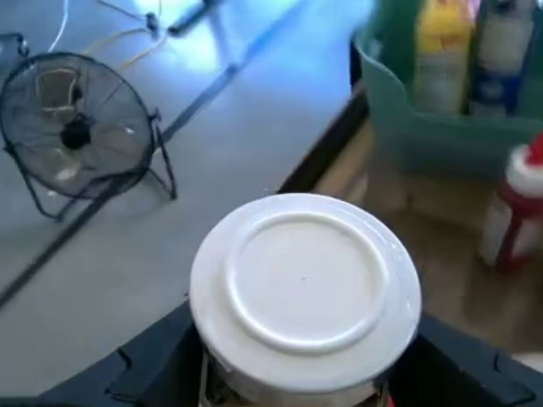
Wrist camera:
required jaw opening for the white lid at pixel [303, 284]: 4.3 cm
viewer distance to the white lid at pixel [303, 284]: 8.1 cm
